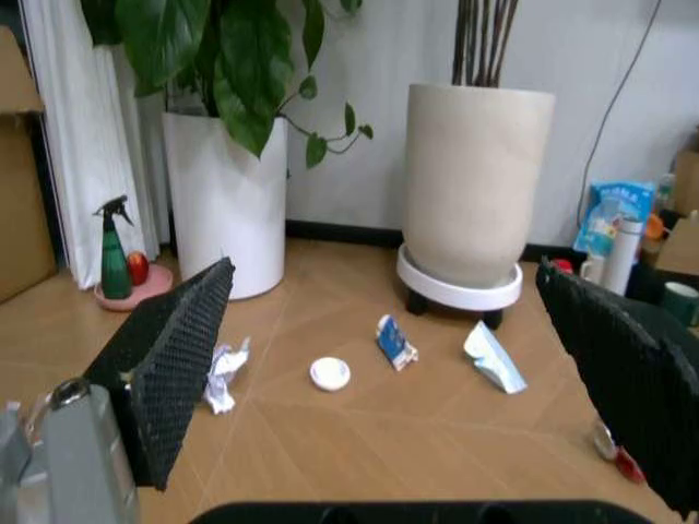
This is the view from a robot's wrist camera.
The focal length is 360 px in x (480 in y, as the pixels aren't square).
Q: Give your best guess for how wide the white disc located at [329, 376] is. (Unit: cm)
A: 10.0
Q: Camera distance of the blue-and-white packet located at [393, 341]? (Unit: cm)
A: 92.9
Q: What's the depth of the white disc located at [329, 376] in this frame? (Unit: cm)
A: 85.4
